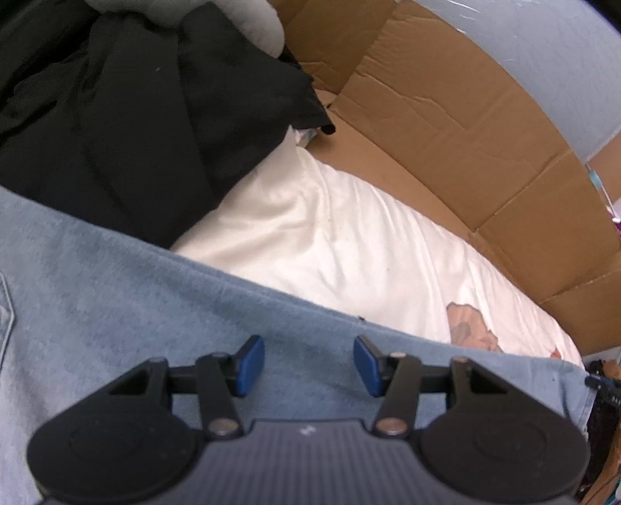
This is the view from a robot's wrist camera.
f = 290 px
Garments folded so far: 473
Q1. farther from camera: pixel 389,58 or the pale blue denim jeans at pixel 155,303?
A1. Pixel 389,58

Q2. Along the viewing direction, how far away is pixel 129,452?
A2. Approx. 4.2 cm

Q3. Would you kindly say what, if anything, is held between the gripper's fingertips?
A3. Nothing is held between the gripper's fingertips.

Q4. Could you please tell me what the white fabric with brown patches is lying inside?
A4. A cardboard box

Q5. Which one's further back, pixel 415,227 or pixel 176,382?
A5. Pixel 415,227

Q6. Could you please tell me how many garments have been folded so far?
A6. So far, 473 garments have been folded.

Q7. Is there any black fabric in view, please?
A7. Yes, there is black fabric in view.

